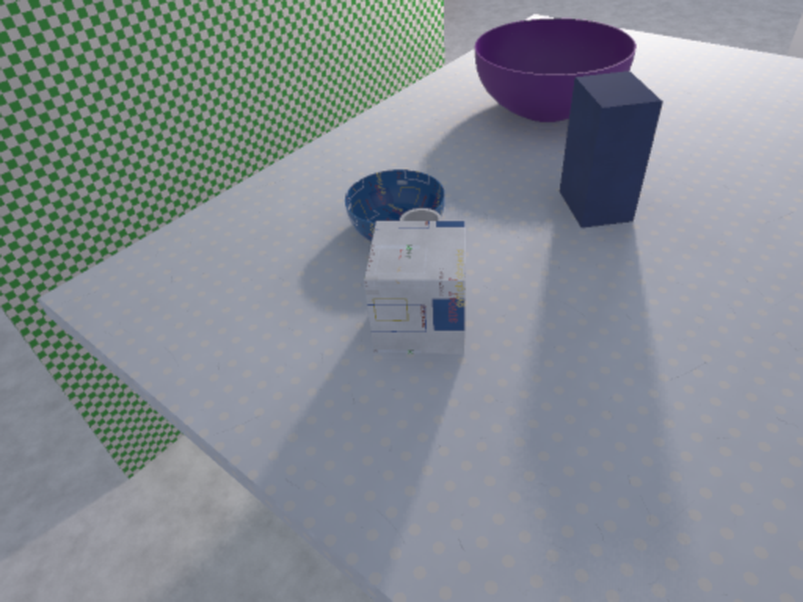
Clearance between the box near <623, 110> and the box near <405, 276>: 7 inches
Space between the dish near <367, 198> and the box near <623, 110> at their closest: 6 inches
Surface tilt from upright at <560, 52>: 29°
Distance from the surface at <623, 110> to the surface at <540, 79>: 9 inches
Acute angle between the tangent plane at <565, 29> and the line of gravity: 5°
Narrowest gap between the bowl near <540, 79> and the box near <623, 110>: 5 inches
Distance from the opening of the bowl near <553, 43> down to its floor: 4 inches
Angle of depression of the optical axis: 43°
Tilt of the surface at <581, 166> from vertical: 0°
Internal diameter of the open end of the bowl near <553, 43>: 9 inches
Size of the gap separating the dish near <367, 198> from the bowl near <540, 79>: 8 inches
